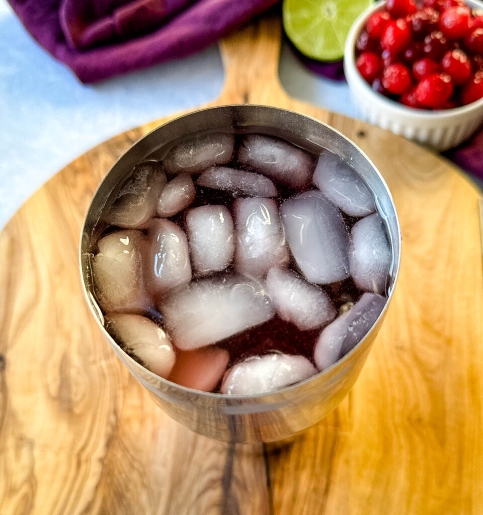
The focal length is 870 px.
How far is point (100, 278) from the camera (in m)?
0.250
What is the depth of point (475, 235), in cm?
31.4
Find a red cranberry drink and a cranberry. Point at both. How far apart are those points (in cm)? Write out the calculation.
Red cranberry drink: at (241, 262), depth ≈ 25.7 cm
Cranberry: at (434, 90), depth ≈ 34.8 cm
Offset across the image ≈ 10.3 cm
Depth offset = 34.8 - 25.7 = 9.1 cm
Total distance = √(offset across the image² + depth offset²) = √(10.3² + 9.1²) = 13.7 cm
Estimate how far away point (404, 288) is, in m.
0.305
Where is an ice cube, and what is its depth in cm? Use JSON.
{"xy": [215, 310], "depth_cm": 24.7}
